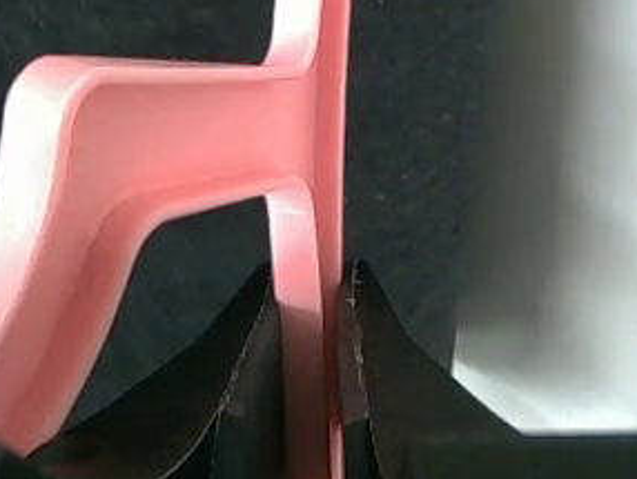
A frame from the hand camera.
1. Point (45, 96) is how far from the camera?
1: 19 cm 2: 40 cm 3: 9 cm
3
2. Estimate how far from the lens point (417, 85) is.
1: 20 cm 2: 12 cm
1
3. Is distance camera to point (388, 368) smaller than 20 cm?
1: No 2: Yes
2
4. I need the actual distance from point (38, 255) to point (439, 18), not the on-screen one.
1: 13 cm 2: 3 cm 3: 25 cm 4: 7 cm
1
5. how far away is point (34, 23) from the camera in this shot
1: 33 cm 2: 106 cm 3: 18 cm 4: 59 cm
3
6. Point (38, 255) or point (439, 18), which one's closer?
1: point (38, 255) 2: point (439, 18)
1
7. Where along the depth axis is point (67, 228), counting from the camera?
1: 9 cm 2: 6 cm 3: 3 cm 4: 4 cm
1
